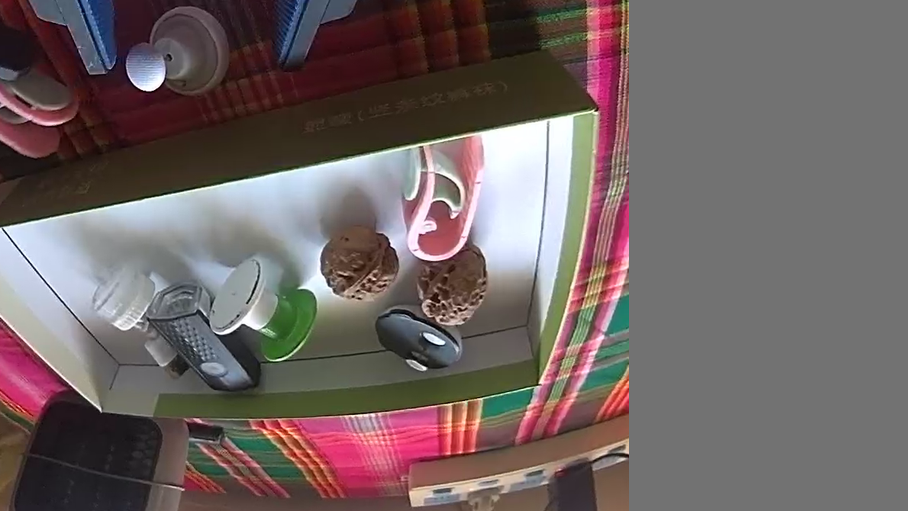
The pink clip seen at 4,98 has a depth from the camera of 11.3 centimeters.
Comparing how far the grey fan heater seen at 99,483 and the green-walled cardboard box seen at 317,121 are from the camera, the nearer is the green-walled cardboard box.
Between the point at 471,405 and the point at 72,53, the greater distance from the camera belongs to the point at 471,405.
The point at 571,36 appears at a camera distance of 12.2 centimeters.
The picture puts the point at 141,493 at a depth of 26.3 centimeters.
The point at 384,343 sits 21.7 centimeters from the camera.
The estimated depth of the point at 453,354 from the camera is 19.2 centimeters.
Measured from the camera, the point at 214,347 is 20.6 centimeters away.
